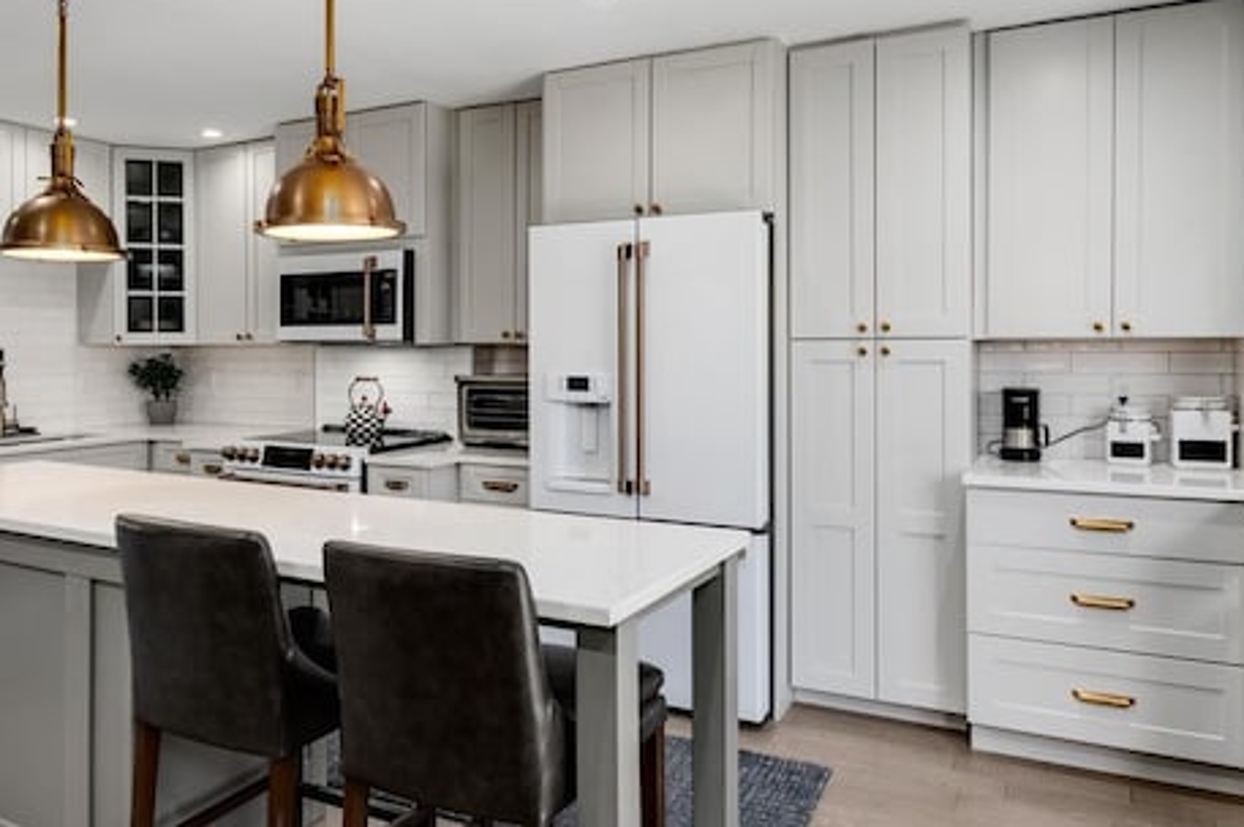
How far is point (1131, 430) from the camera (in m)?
3.479
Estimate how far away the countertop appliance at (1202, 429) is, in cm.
336.9
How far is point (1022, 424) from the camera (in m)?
3.572
